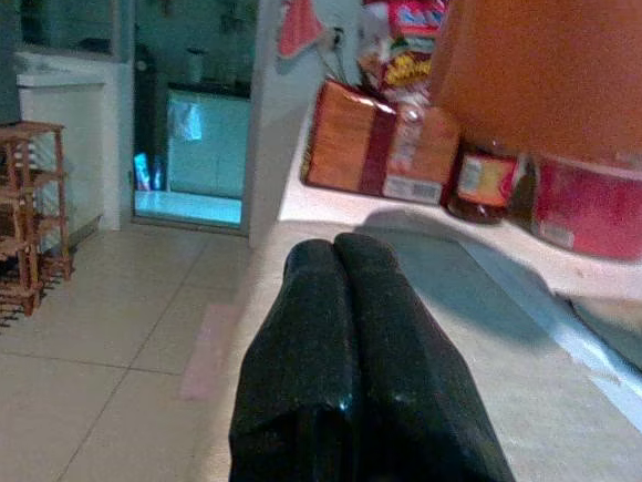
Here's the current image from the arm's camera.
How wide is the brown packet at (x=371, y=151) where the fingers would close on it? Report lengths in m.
0.10m
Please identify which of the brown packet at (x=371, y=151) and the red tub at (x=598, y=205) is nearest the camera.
the red tub
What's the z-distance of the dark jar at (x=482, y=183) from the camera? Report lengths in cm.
47cm
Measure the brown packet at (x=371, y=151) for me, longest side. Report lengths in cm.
16cm
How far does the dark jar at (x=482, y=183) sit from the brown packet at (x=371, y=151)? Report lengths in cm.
12cm
